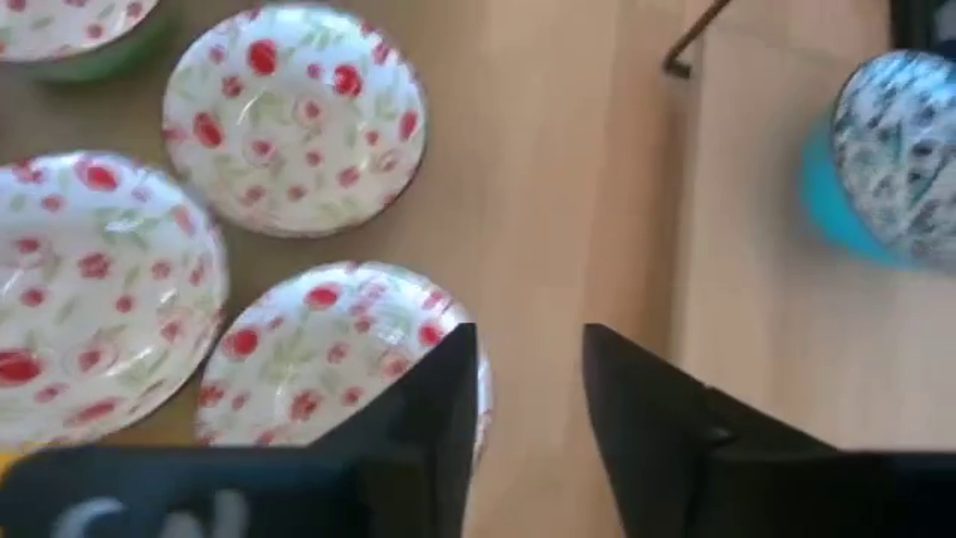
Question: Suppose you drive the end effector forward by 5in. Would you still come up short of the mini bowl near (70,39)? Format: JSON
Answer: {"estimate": true}

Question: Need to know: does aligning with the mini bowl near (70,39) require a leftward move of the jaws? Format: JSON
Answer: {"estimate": true}

